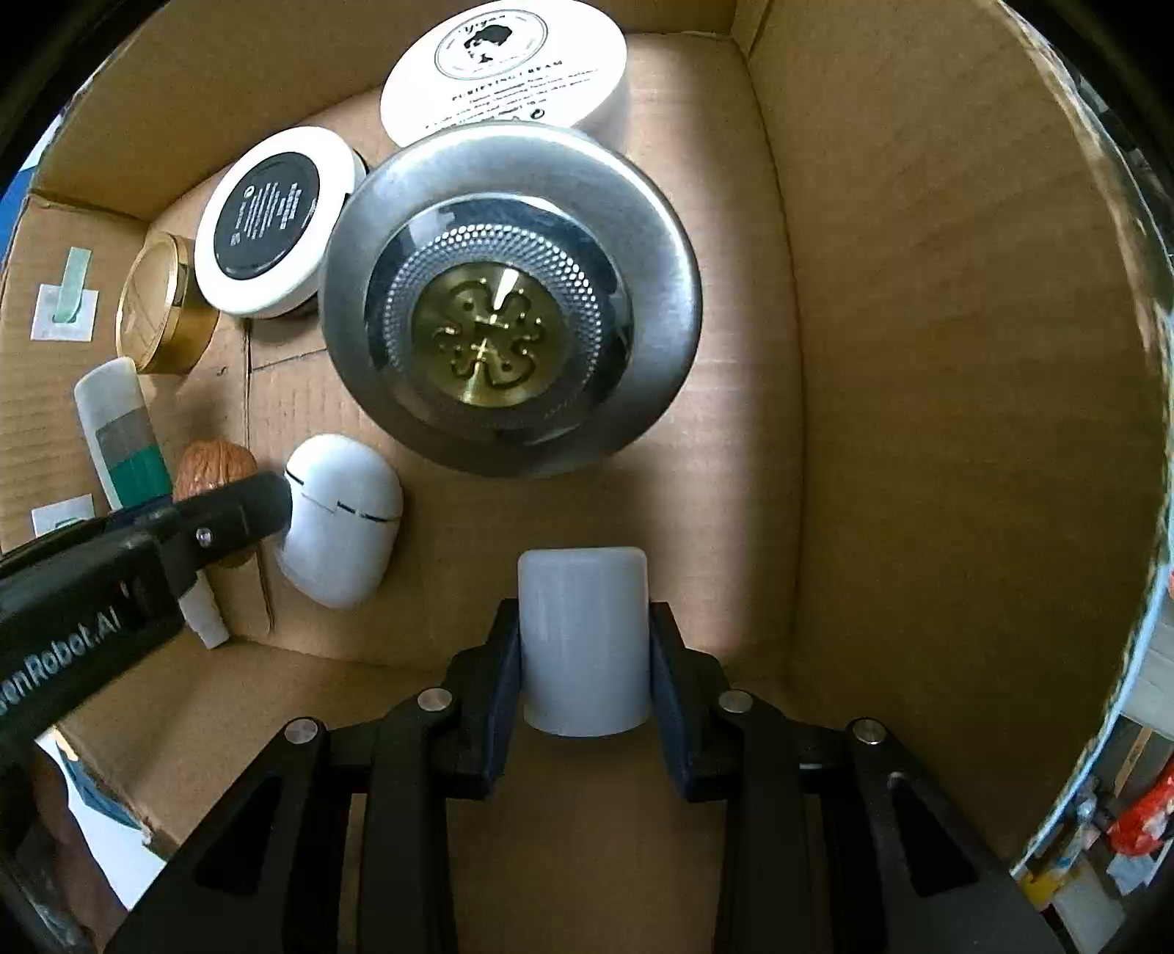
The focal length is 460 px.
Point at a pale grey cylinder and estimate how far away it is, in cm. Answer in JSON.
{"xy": [585, 638], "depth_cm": 9.3}
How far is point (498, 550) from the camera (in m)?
0.157
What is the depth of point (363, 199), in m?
0.070
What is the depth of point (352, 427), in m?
0.152
